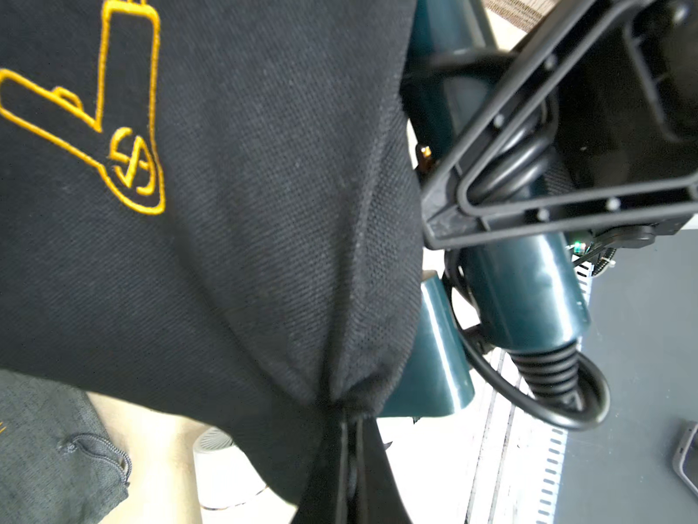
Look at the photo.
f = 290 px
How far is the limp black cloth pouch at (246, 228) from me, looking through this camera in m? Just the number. 0.069
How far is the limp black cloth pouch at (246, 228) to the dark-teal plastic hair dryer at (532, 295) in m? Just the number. 0.080
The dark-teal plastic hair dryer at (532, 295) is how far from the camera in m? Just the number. 0.084
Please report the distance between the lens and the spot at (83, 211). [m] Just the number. 0.082
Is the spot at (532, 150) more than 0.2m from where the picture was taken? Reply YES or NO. NO
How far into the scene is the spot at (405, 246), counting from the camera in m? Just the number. 0.075
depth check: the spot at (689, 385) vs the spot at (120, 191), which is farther spot at (689, 385)
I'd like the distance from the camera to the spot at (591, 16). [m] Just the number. 0.067
